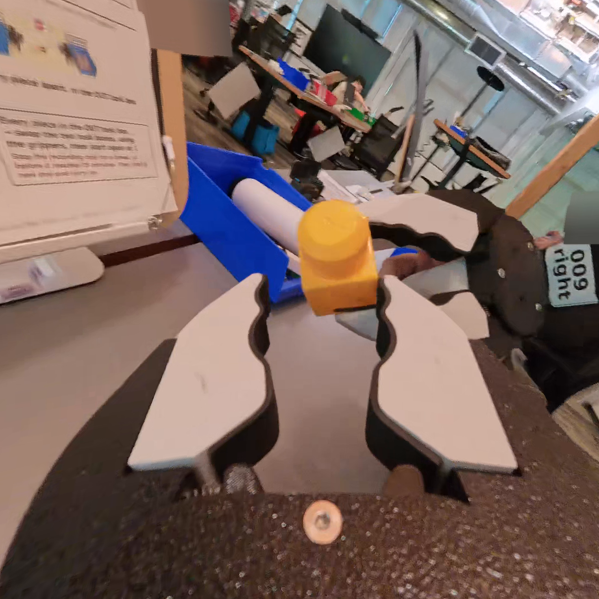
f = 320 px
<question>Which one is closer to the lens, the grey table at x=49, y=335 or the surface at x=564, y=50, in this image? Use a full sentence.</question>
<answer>The grey table at x=49, y=335 and the surface at x=564, y=50 differ in depth, and the closer of them is the grey table at x=49, y=335.</answer>
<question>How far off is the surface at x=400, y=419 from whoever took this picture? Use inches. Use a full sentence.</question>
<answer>From the viewpoint of this photo, the surface at x=400, y=419 is 2.6 in away.</answer>
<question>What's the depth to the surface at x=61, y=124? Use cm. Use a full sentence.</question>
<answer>Measured from the camera, the surface at x=61, y=124 is 25.6 cm away.</answer>
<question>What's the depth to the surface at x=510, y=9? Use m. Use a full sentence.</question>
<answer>The camera is separated from the surface at x=510, y=9 by 4.016 m.</answer>
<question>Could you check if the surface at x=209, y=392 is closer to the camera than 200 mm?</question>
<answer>yes</answer>
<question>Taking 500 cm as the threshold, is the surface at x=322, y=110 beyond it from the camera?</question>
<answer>no</answer>
